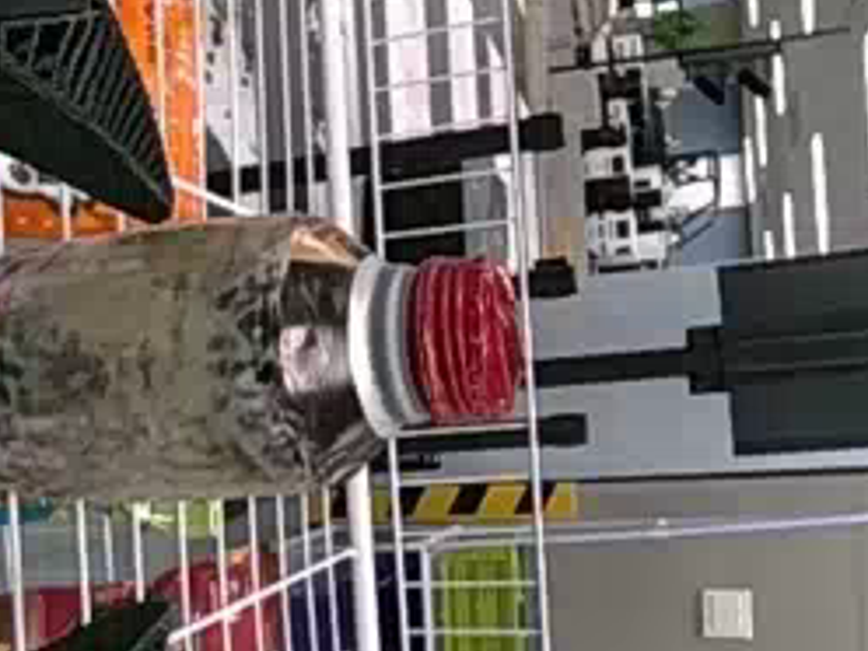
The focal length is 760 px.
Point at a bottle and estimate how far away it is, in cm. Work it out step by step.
Location: (152, 365)
Opposite edges: (217, 218), (232, 494)
Size in pixels = √((232 − 217)² + (494 − 218)²) = 276 px
Actual size ≈ 6.2 cm
Distance = focal length × actual size / size in pixels = 760 × 6.2 / 276 = 17.1 cm
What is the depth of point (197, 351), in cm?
15.3
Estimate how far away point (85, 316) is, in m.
0.16
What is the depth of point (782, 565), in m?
1.88
